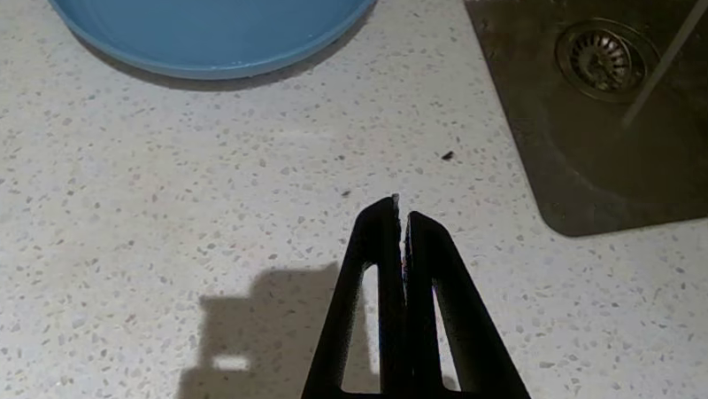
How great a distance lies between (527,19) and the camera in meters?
0.66

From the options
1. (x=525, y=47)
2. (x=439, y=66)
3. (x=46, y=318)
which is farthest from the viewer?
(x=525, y=47)

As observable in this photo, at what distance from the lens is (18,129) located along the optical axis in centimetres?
30.0

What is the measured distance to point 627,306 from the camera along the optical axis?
0.28 metres

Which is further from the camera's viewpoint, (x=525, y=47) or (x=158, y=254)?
(x=525, y=47)

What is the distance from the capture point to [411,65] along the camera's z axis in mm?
342

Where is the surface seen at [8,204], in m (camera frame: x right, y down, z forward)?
(-0.172, 0.003, 0.281)

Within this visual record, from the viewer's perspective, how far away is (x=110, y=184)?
28.8 cm

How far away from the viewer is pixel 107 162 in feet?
0.96

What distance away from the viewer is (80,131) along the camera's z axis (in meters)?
0.30

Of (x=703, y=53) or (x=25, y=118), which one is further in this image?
(x=703, y=53)

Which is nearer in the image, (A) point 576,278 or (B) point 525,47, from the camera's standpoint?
(A) point 576,278

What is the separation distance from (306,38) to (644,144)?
0.42 meters

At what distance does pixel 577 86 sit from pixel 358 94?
0.38 metres

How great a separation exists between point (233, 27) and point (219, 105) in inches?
2.09

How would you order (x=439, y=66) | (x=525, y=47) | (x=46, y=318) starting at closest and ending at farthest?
(x=46, y=318) < (x=439, y=66) < (x=525, y=47)

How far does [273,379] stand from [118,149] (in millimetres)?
145

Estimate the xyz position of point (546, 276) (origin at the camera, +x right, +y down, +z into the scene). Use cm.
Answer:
(9.4, 3.8, 28.2)

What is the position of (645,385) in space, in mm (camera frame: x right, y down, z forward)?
(134, 85, 260)

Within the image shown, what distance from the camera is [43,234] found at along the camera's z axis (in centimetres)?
27.5

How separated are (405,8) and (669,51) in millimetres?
434

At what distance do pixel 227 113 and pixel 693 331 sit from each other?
0.847ft

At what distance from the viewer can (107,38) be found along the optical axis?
320 millimetres
